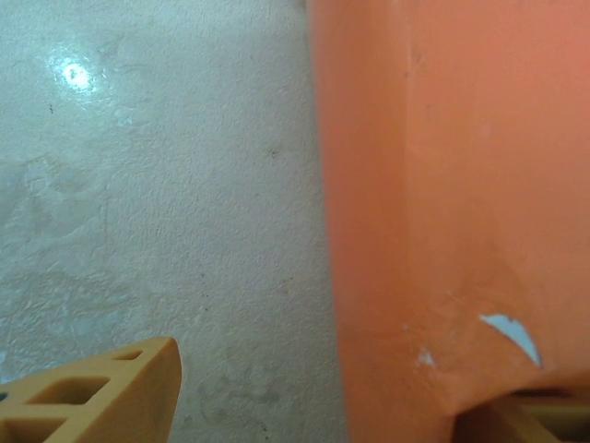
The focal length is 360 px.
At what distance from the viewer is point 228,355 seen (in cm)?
11.0

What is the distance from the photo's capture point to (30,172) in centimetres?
12.8

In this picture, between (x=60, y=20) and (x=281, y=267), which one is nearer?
(x=281, y=267)

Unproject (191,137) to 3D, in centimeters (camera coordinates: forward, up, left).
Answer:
(13.1, 3.0, 3.6)

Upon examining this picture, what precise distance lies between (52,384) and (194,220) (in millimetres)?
63

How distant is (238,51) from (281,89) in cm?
2.5

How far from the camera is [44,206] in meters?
0.124

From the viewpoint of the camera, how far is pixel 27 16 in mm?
148

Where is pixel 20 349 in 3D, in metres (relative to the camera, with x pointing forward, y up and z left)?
(0.111, -0.041, 0.084)

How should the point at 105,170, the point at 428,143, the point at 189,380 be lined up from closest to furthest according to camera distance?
the point at 428,143, the point at 189,380, the point at 105,170

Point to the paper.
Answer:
(443, 184)

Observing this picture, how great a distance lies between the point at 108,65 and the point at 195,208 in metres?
0.071

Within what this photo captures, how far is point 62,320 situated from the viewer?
0.113m

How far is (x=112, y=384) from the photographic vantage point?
0.068 meters

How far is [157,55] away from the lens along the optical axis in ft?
0.464

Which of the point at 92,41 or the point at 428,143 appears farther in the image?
the point at 92,41

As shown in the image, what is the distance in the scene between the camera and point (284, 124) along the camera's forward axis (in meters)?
0.132

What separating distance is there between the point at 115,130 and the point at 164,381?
0.093 meters
